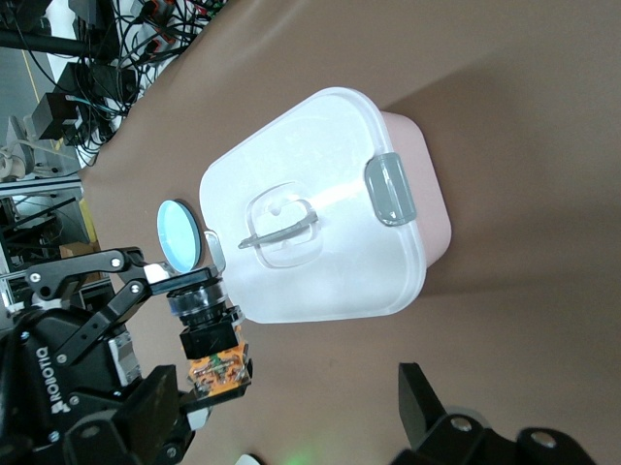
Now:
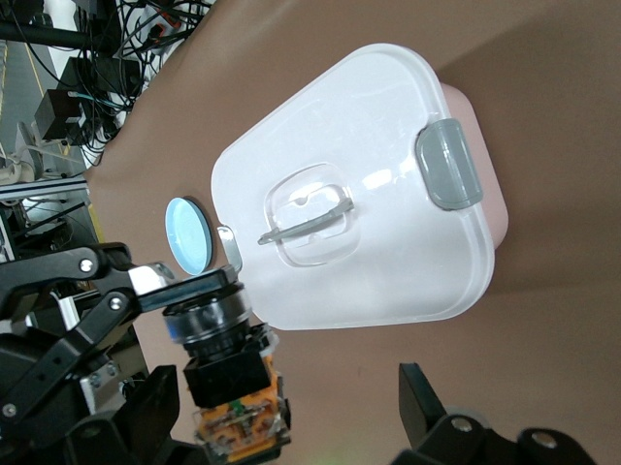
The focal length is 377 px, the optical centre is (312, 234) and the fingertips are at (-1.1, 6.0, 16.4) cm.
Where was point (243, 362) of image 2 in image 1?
[220, 329]
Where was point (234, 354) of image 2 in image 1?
[214, 323]
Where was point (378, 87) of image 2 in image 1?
[337, 123]
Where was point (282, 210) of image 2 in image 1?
[260, 219]
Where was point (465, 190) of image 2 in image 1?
[401, 210]
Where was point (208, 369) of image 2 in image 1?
[196, 333]
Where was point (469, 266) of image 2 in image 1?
[405, 272]
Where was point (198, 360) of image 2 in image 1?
[190, 328]
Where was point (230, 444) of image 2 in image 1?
[210, 384]
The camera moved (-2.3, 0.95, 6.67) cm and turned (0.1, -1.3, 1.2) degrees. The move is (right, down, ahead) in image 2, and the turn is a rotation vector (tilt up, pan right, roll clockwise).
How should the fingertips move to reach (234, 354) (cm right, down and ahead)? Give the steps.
In image 1: (214, 323)
Lens distortion: small, but the point shifts too little to triangulate reliably
Estimated depth ≈ 15.7 cm
Right of the camera = (x - centre x) × depth / focal length = (234 - 312) × 15.7 / 377 = -3.2 cm
Down from the camera = (y - centre y) × depth / focal length = (354 - 234) × 15.7 / 377 = 5.0 cm
Offset = (right, down, depth) - fingertips = (-3.2, 5.0, 15.7) - (-1.1, 6.0, 16.4) = (-2.1, -1.0, -0.7) cm
Between the fingers? maybe
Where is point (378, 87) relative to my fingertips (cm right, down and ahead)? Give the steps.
In image 1: (337, 123)
Lens distortion: small
Without the rotation = (337, 123) rotated by (-0.1, 1.3, -1.2) degrees = (343, 123)
Disparity in y = 123 - 87 = 36 px
Pixels from centre = 123 - 234 = -111 px
Depth = (focal length × move down - pixels from centre × move ahead) / disparity = (377 × 0.95 - (-111) × 6.67) / 36 = (358.15 - (-740.37)) / 36 = 1098.52 / 36 = 30.5 cm
Right of the camera = (x - centre x) × depth / focal length = (378 - 312) × 30.5 / 377 = 5.3 cm
Down from the camera = (y - centre y) × depth / focal length = (87 - 234) × 30.5 / 377 = -11.9 cm
Offset = (right, down, depth) - fingertips = (5.3, -11.9, 30.5) - (-1.1, 6.0, 16.4) = (6.4, -17.9, 14.1) cm
Between the fingers? no
